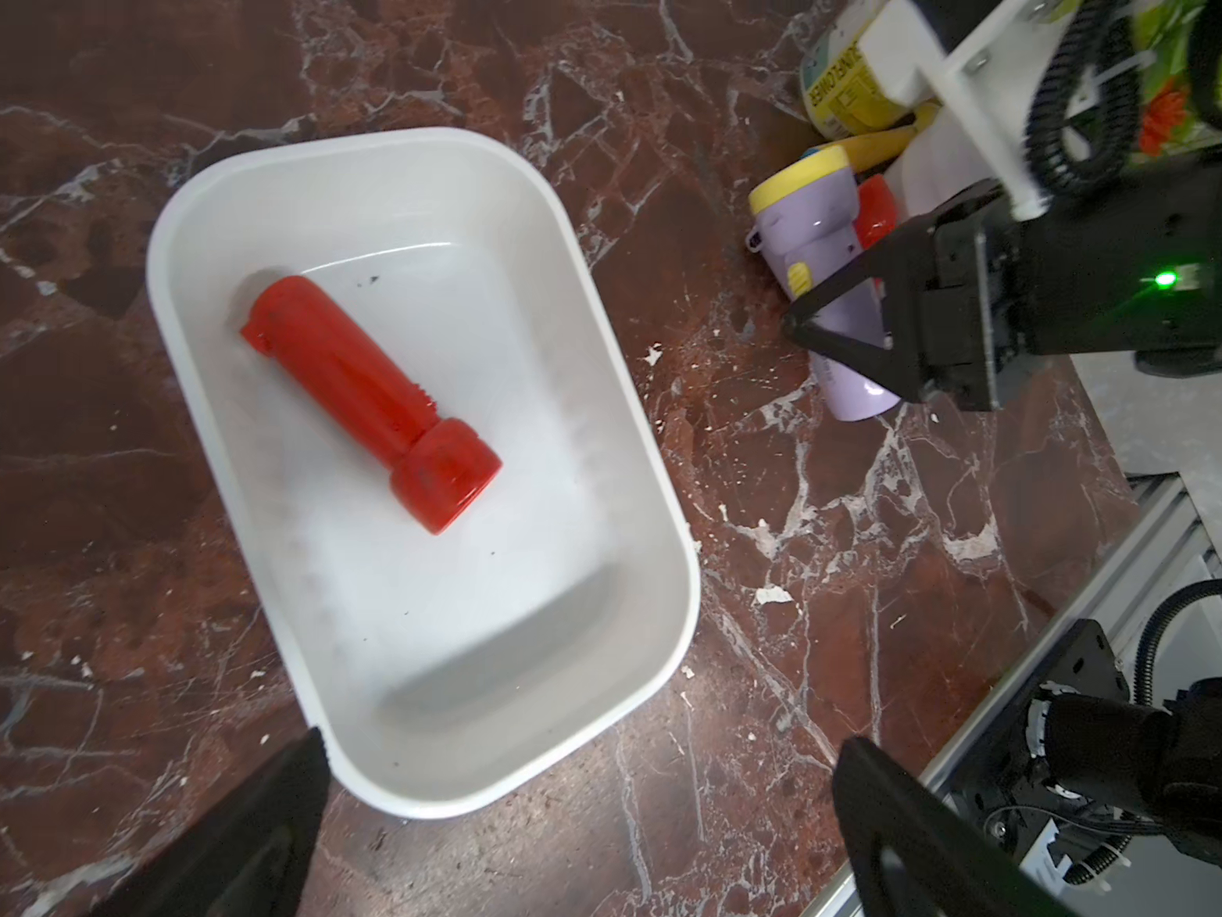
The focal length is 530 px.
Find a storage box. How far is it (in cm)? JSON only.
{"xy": [644, 455], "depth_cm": 24.2}
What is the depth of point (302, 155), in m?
0.20
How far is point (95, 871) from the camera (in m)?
0.20
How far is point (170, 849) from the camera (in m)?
0.07
